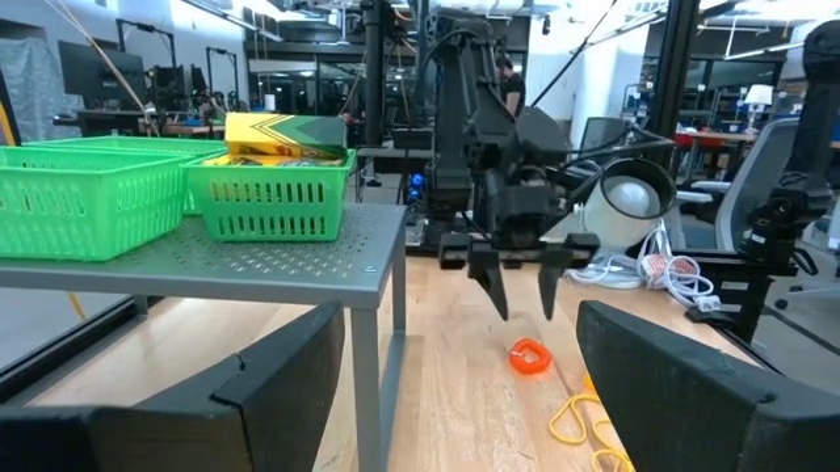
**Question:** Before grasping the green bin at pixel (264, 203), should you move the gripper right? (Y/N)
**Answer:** N

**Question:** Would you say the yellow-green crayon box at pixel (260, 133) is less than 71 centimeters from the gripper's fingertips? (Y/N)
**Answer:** Y

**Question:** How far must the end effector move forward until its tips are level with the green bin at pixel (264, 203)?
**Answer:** 19.2 centimeters or so.

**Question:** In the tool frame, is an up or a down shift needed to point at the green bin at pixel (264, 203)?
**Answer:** You'd move down.

